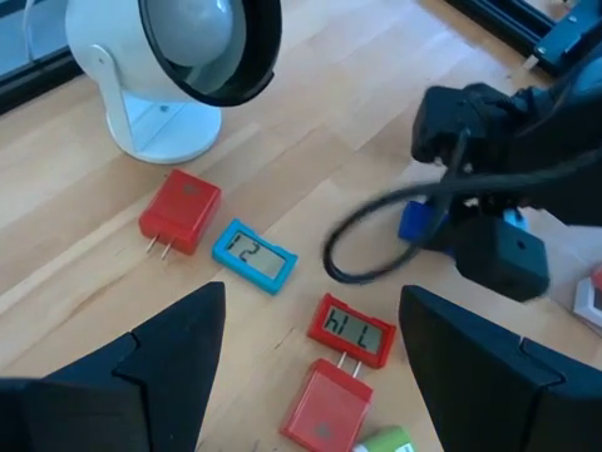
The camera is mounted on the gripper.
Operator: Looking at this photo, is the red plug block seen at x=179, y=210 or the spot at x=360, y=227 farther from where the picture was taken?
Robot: the spot at x=360, y=227
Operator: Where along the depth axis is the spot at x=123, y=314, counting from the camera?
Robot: 294 mm
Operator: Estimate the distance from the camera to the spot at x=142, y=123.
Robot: 355 mm
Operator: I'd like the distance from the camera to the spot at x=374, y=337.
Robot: 321 mm
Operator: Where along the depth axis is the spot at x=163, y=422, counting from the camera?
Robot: 64 mm
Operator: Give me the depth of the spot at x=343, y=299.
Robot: 342 mm
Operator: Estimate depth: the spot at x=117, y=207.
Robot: 331 mm
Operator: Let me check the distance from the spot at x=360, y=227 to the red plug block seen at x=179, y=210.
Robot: 164 mm
